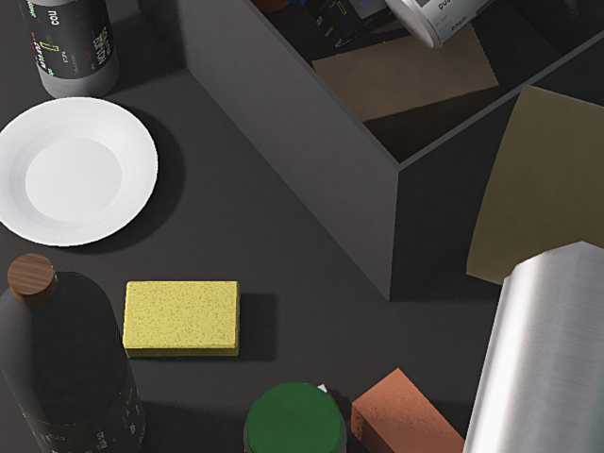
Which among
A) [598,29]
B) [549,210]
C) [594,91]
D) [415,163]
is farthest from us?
[598,29]

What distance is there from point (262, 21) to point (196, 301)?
0.25 meters

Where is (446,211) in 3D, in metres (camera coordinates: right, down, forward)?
(0.120, -0.012, 1.196)

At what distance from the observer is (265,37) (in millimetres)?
1158

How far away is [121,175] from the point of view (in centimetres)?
133.2

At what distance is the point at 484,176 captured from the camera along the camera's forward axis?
3.908 feet

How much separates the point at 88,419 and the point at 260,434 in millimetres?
130

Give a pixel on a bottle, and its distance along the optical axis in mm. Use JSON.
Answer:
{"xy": [68, 362], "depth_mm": 978}

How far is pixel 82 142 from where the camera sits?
1350 millimetres

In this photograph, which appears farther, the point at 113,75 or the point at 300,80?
the point at 113,75

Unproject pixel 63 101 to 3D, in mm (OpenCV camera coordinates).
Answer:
(-223, -117, 1353)

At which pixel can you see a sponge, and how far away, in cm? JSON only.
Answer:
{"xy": [182, 320], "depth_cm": 123.3}

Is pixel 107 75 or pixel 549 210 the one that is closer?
pixel 549 210

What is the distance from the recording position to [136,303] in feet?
4.07

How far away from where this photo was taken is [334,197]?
4.050 ft

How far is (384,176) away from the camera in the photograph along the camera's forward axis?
110.5cm

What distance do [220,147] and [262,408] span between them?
13.07 inches

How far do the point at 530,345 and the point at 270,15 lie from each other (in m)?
0.92

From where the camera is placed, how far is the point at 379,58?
4.169 ft
